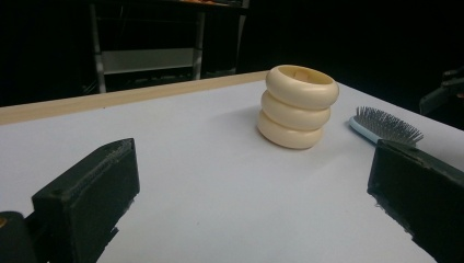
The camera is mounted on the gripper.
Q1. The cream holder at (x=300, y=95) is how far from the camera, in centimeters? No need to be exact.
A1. 30cm

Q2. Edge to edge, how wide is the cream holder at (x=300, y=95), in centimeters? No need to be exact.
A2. 10cm

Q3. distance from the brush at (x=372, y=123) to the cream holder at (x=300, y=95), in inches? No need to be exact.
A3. 8in

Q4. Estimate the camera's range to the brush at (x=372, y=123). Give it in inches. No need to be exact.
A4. 16in

